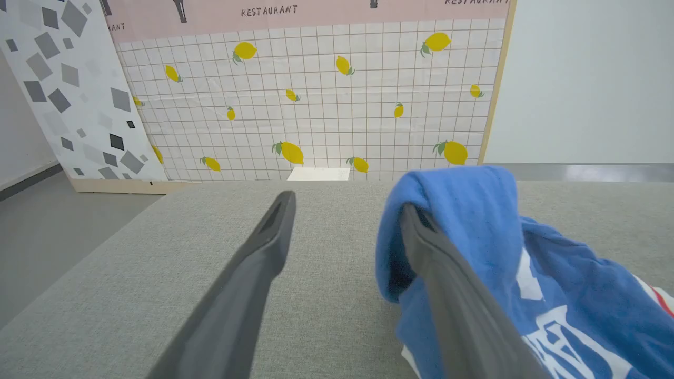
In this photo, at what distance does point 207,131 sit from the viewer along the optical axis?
0.978 metres

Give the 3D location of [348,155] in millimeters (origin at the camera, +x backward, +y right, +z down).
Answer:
(-957, 52, -90)

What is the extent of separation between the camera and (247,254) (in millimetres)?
74

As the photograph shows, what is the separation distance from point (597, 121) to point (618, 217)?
3.203ft

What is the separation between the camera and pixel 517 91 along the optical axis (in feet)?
3.103

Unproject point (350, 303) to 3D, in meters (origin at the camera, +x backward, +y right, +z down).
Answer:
(-0.230, 0.014, 0.112)

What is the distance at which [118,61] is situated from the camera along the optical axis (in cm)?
87.5

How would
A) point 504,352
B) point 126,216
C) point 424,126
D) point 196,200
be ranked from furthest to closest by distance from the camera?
point 126,216, point 424,126, point 196,200, point 504,352

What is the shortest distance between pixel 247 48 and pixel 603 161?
147.6 centimetres

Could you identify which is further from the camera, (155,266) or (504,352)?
(155,266)

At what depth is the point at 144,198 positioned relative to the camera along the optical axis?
1.157 metres

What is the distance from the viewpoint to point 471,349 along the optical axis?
0.054 m

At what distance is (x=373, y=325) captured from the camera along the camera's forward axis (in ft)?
0.692

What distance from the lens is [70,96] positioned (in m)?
0.964

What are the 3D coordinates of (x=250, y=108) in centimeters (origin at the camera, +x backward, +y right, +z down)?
(-91.1, -30.1, -25.5)

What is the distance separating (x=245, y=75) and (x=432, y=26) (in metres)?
0.603

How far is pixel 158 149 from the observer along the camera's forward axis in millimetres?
1041

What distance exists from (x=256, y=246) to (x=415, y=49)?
84.4cm

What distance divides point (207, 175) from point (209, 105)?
301 mm

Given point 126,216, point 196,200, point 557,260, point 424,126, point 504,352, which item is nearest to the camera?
point 504,352

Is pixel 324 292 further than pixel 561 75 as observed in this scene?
No

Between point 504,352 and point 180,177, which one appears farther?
point 180,177

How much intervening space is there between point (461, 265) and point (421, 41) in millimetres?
836
